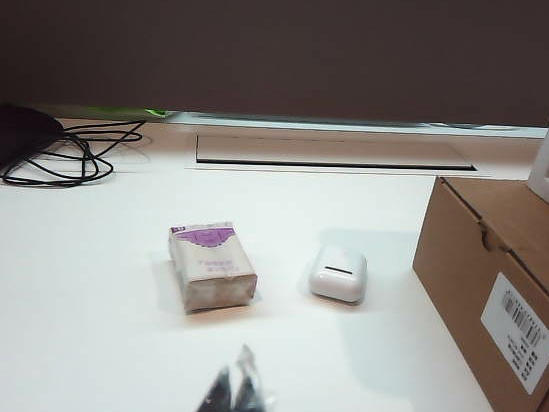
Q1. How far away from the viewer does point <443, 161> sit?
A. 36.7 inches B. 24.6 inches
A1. B.

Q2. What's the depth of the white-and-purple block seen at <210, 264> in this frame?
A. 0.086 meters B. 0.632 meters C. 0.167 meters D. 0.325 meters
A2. D.

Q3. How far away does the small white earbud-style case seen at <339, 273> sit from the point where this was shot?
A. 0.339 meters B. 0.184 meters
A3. A.

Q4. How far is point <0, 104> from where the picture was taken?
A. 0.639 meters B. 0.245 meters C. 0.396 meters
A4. A.

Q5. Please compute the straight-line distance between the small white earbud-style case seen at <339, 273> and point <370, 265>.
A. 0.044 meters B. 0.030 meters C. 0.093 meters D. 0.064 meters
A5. D.

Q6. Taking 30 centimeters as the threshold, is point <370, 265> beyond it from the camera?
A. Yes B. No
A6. A.

